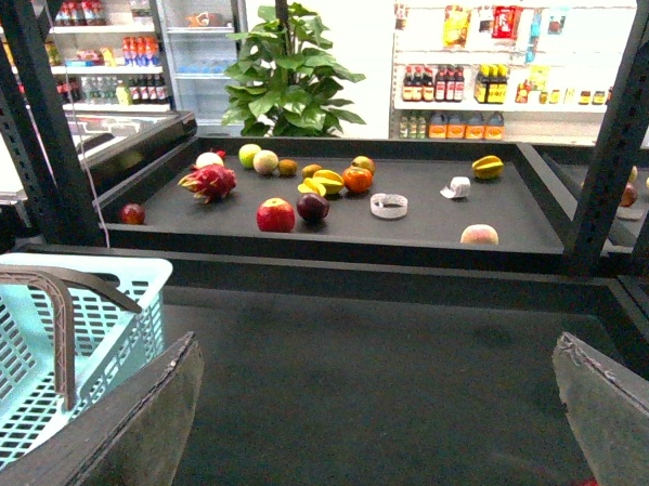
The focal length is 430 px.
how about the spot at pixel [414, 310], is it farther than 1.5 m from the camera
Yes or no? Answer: no
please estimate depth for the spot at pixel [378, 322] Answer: 0.77 m
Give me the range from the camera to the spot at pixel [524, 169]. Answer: 1.33 m
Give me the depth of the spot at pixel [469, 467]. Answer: 0.53 m
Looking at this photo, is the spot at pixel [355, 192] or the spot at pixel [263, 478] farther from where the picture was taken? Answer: the spot at pixel [355, 192]
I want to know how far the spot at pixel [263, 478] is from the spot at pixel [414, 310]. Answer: 0.40 m
